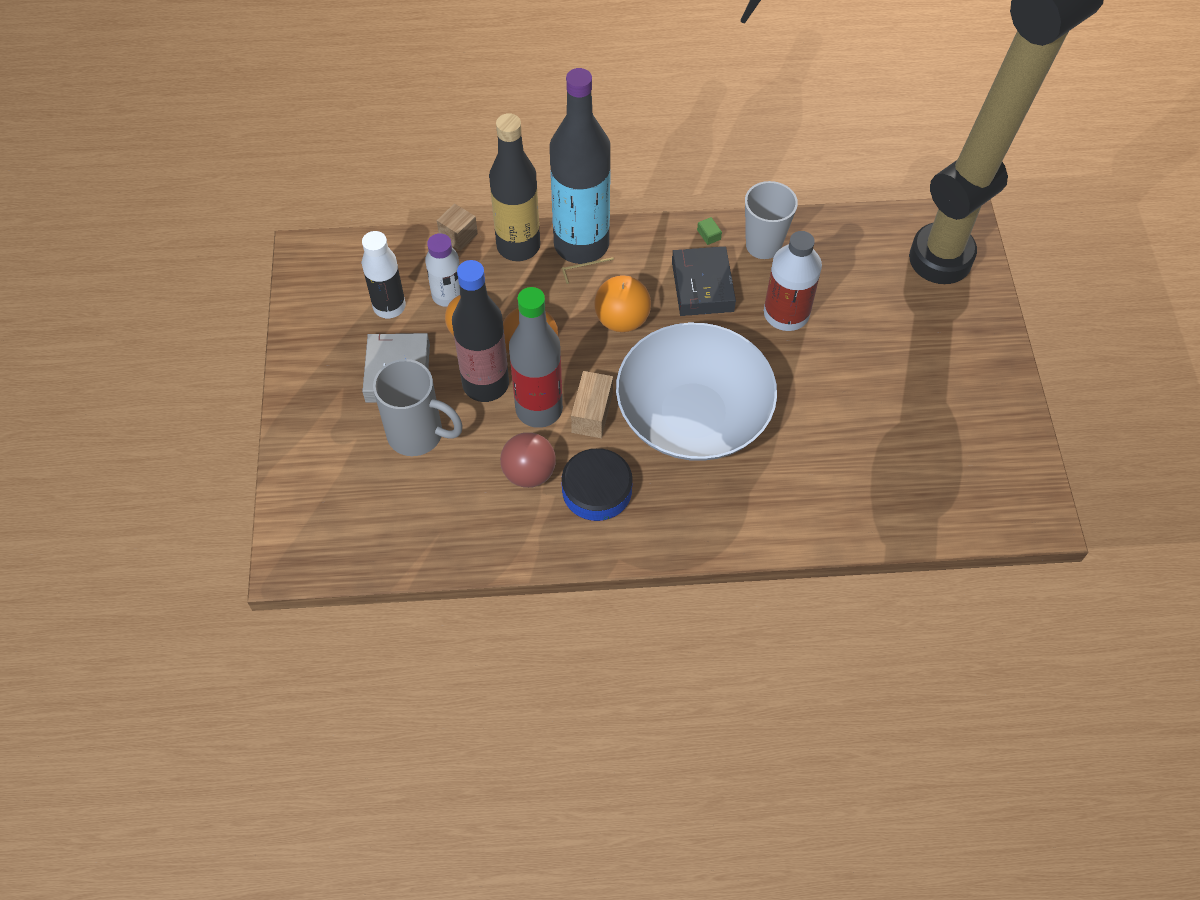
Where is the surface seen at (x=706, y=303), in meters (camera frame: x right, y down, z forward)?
(0.138, -0.190, 1.694)

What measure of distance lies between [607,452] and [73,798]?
1162 mm

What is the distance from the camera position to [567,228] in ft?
5.572

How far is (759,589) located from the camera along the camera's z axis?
7.534ft

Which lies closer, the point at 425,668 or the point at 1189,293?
the point at 425,668

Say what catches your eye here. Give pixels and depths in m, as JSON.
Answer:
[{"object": "block", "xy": [592, 404], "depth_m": 1.598}]

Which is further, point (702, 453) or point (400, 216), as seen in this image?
point (400, 216)

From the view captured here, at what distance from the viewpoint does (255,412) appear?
2474mm

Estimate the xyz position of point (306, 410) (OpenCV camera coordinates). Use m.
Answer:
(-0.370, -0.050, 1.641)

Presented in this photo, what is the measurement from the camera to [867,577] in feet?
7.573

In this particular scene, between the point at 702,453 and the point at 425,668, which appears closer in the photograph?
the point at 702,453

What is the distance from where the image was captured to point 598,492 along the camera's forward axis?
1.544m

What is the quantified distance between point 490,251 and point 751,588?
0.847 meters

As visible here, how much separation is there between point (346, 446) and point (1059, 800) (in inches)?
51.33

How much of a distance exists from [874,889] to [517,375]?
106.6 centimetres

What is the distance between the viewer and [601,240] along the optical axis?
1731mm

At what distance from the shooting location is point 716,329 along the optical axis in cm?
164.0

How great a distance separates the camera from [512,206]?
5.447 ft
